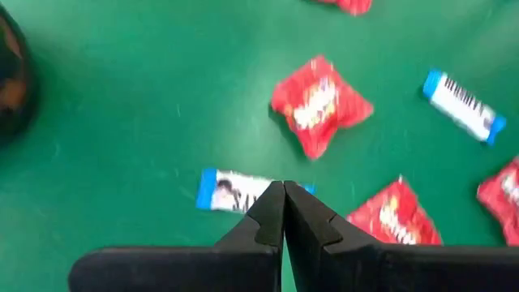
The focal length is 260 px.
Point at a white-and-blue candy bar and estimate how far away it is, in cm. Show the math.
Pixel: (235, 192)
Edges: (231, 210), (236, 173)
Size in the image = sqrt((236 - 231)^2 + (210 - 173)^2) = 37 px
Actual size: about 3.1 cm
Distance from the camera = focal length * actual size / size in the image = 260 * 3.1 / 37 = 21.8 cm
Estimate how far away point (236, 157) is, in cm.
22.6
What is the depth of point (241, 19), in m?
0.25
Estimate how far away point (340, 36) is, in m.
0.27
